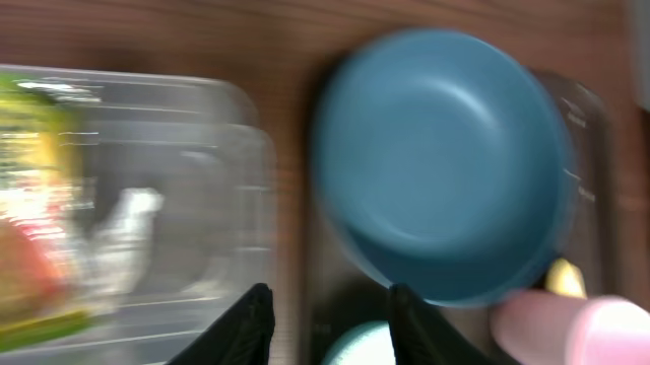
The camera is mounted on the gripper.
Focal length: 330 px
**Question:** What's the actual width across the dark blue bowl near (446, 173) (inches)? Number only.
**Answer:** 8.0

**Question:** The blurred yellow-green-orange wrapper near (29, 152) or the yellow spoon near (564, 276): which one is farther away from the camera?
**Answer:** yellow spoon

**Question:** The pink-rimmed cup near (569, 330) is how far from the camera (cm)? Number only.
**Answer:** 20.9

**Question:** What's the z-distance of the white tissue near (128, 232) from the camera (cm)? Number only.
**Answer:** 20.3

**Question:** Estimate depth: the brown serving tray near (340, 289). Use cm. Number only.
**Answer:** 26.1

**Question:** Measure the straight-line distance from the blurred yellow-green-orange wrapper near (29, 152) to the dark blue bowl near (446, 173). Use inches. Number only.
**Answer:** 11.1

